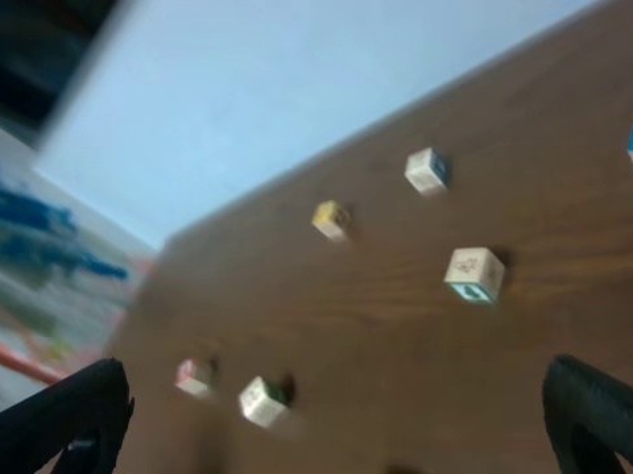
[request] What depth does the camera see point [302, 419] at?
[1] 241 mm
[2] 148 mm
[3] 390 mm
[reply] [3] 390 mm
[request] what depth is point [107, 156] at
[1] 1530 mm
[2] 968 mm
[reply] [2] 968 mm
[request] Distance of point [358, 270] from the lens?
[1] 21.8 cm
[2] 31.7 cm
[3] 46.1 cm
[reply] [3] 46.1 cm
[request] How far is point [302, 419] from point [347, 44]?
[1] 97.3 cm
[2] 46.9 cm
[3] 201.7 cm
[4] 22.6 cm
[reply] [2] 46.9 cm
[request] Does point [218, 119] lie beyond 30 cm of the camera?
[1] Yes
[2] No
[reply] [1] Yes
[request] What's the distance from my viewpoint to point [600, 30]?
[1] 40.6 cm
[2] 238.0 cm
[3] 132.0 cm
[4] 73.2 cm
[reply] [1] 40.6 cm
